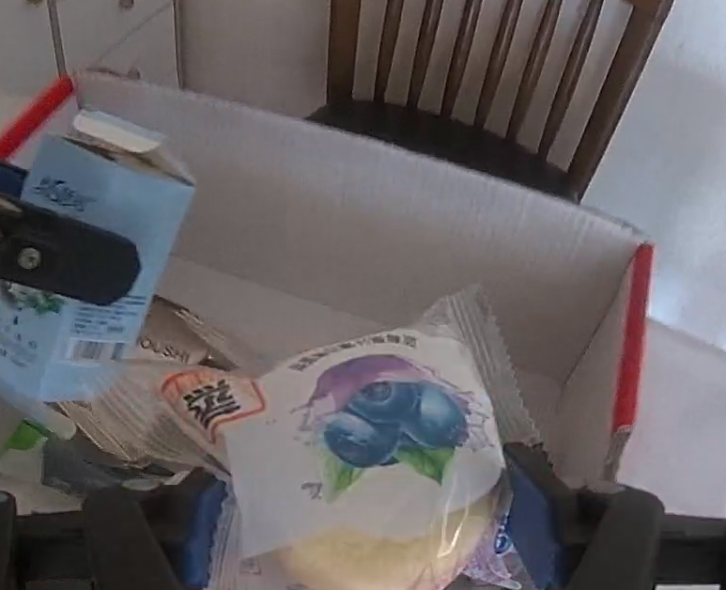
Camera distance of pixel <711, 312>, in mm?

Approximately 1180 mm.

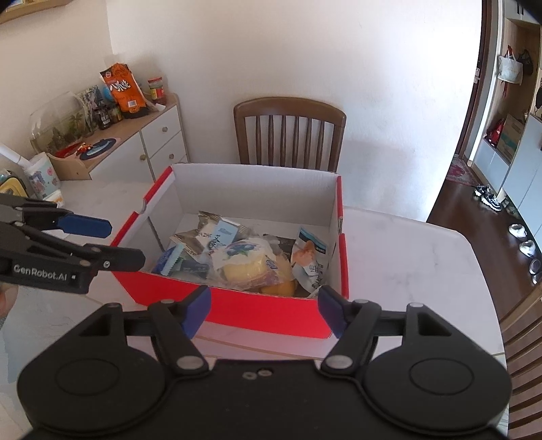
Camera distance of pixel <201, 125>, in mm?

Approximately 1085 mm.

